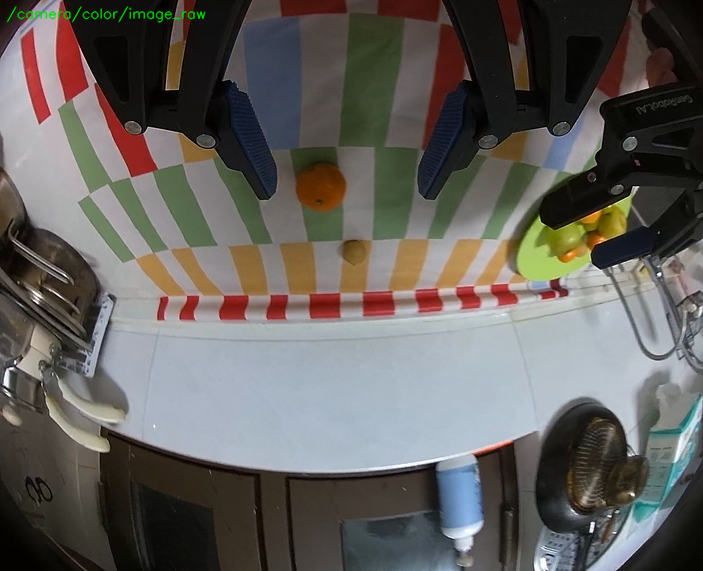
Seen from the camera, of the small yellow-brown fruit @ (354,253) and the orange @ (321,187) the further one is the small yellow-brown fruit.
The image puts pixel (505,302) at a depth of 15 in.
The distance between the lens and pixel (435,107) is 7 in.
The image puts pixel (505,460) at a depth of 12 in.
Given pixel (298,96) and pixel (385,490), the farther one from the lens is pixel (385,490).
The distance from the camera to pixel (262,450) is 11 in.
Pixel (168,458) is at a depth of 12 in.
